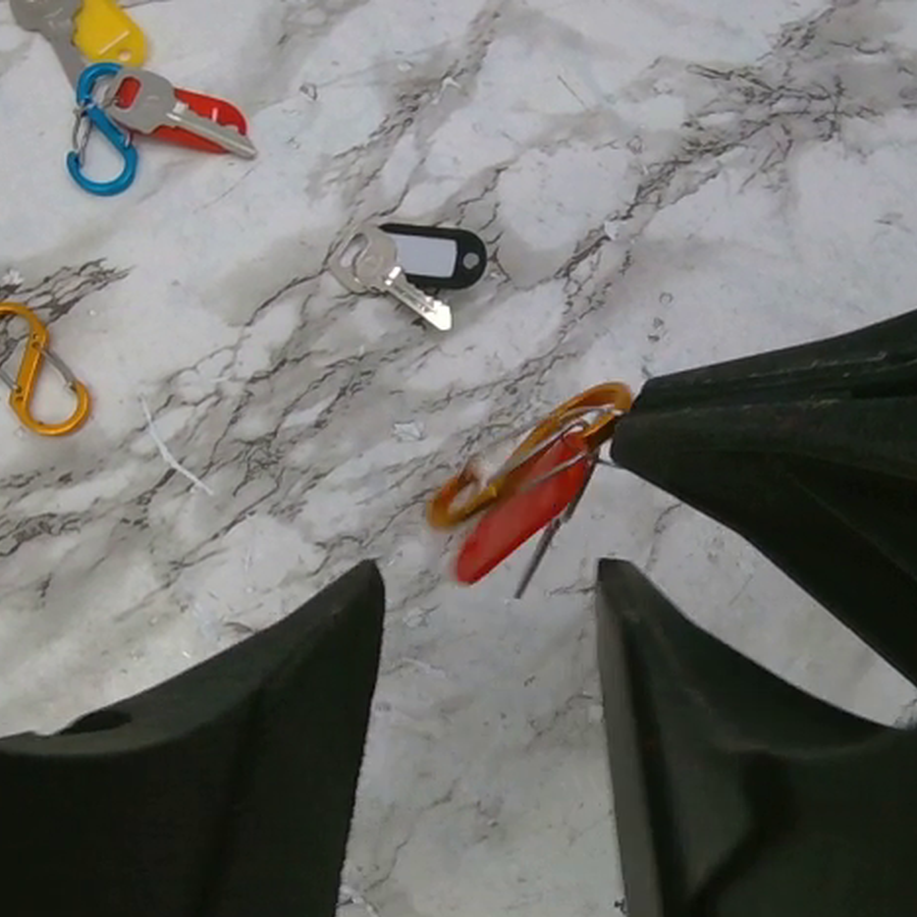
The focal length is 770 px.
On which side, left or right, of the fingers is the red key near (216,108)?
left
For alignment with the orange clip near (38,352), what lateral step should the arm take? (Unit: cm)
left: 15.8 centimeters
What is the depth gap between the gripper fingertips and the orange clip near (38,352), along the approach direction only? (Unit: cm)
12.0 centimeters
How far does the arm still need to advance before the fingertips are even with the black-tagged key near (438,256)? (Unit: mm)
167 millimeters
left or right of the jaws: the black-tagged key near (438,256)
left
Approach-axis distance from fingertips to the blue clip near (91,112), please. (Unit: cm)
20.2 centimeters
